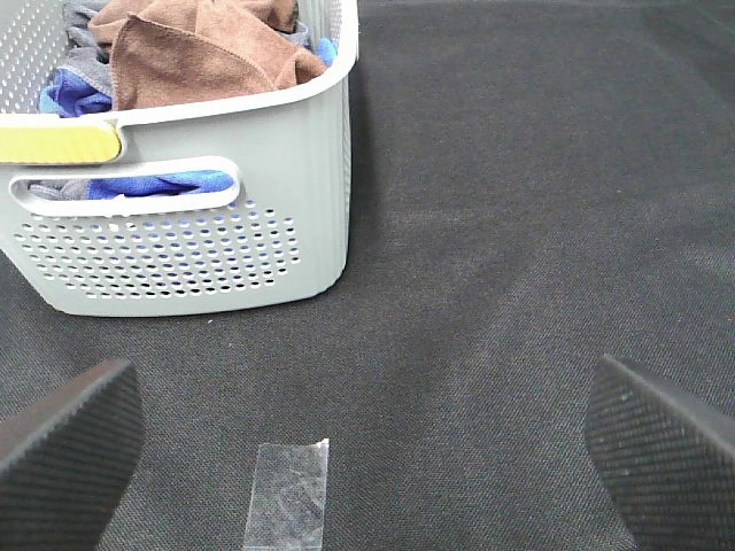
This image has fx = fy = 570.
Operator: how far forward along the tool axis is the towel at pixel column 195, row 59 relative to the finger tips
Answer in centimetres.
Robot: 36.8 cm ahead.
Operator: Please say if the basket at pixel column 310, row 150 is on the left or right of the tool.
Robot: The basket at pixel column 310, row 150? left.
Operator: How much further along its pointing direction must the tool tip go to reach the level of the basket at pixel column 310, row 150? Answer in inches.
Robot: Around 8.5 in forward.
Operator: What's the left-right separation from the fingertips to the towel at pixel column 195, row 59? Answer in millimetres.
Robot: Probably 127 mm to the left.
